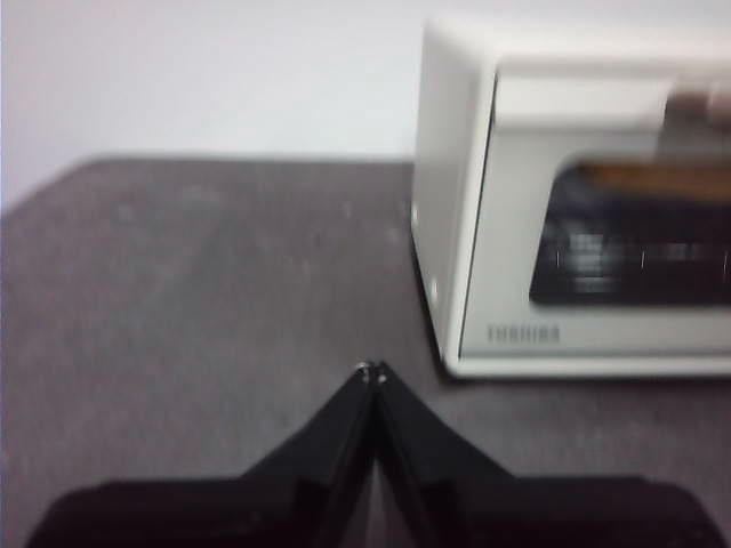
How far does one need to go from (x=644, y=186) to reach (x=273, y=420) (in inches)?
8.95

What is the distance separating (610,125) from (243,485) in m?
0.224

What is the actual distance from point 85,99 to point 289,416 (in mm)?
599

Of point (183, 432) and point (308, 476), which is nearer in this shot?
point (308, 476)

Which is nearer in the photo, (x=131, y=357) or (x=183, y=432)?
(x=183, y=432)

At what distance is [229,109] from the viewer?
69.8 cm

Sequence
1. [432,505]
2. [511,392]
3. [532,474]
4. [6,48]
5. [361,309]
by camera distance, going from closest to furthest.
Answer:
[432,505] < [532,474] < [511,392] < [361,309] < [6,48]

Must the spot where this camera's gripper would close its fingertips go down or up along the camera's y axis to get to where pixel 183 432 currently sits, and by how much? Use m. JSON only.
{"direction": "down", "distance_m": 0.056}

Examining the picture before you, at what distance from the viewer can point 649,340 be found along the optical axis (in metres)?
0.289

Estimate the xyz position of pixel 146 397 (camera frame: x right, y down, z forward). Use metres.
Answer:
(-0.134, 0.073, 0.306)

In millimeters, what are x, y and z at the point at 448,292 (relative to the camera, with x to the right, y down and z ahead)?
(42, 10, 293)

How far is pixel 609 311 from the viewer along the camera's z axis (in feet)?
0.921

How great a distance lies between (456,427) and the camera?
0.954 ft

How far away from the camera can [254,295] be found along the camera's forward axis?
40.8 centimetres

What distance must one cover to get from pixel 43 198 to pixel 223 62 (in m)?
0.272

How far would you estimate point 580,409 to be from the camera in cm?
30.6

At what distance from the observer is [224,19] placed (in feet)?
2.126

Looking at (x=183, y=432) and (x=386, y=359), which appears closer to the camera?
(x=183, y=432)

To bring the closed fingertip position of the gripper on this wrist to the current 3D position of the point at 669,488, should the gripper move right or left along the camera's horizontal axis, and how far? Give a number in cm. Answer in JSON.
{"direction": "right", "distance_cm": 3.1}

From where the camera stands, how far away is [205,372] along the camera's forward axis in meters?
0.327

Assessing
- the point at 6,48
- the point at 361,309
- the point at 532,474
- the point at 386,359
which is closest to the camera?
the point at 532,474

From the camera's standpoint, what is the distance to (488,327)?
11.29 inches

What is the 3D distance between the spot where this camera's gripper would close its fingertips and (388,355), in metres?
0.223

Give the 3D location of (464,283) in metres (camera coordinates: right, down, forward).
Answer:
(0.048, 0.005, 0.275)

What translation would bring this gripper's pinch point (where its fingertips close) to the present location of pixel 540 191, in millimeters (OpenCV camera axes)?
(78, -69, 122)

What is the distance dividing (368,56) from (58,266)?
442mm

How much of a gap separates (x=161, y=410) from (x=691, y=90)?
0.307 meters
